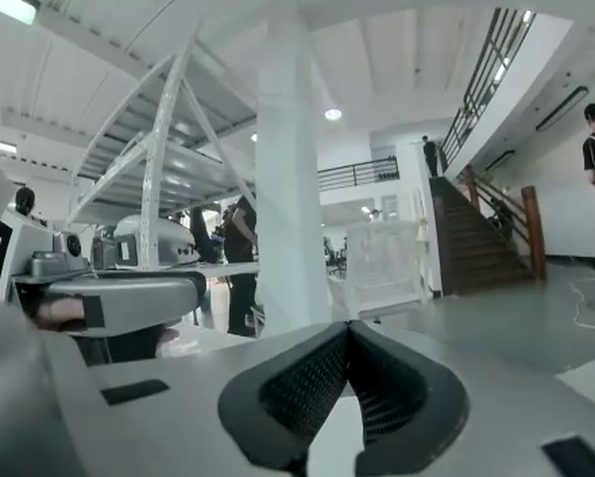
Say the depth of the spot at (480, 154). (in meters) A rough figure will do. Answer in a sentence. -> From where the picture was taken, the spot at (480, 154) is about 2.84 meters away.
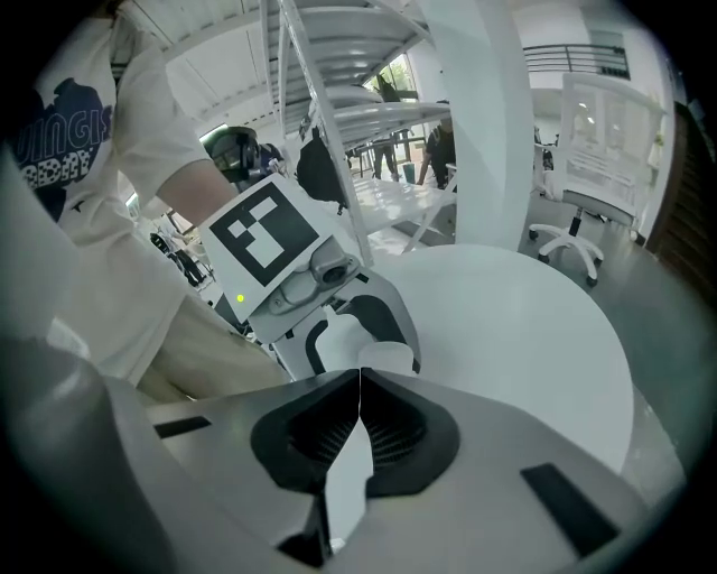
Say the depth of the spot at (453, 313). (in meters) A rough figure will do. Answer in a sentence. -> From where the picture was taken, the spot at (453, 313) is about 0.24 meters away.
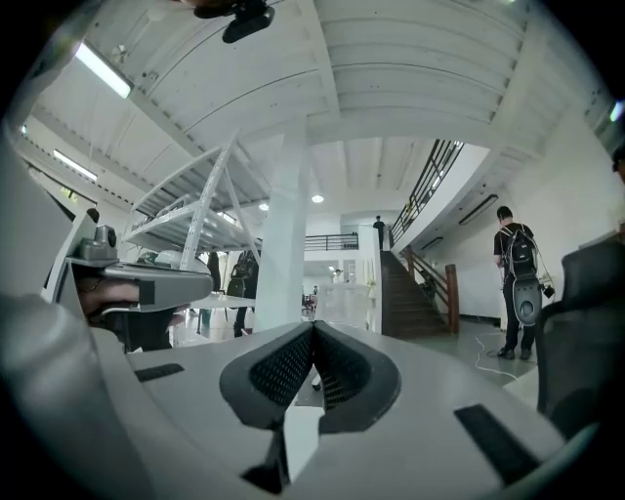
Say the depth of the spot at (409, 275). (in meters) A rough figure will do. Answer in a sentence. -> From where the picture was taken, the spot at (409, 275) is about 3.88 meters away.
